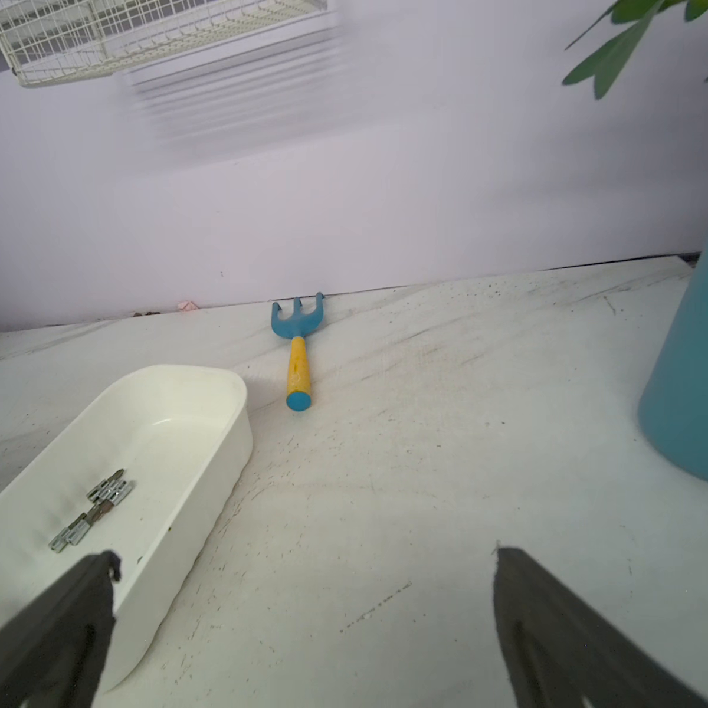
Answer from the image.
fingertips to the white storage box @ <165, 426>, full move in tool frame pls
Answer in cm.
left: 14.7 centimeters, down: 17.8 centimeters, forward: 28.7 centimeters
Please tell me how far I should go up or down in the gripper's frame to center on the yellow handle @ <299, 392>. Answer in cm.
down: 12.9 centimeters
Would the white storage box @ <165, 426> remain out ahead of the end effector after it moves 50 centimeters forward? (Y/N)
N
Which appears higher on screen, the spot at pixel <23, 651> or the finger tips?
the finger tips
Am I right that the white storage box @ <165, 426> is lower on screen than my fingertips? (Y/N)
N
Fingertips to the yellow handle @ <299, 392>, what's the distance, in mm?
roughly 306 millimeters
